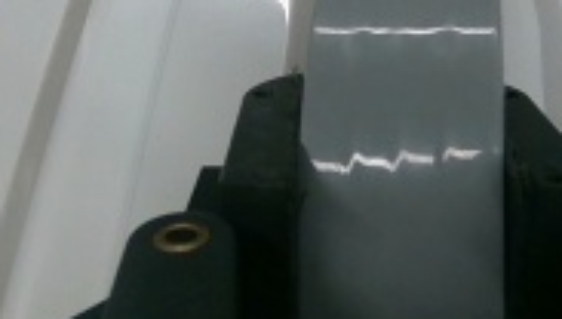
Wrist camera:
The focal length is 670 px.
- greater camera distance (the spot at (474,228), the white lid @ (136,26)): white lid @ (136,26)
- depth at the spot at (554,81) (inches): 5.0
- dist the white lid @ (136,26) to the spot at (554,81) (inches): 3.4
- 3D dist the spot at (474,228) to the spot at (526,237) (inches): 0.2
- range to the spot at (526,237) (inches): 3.0
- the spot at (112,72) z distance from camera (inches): 5.2
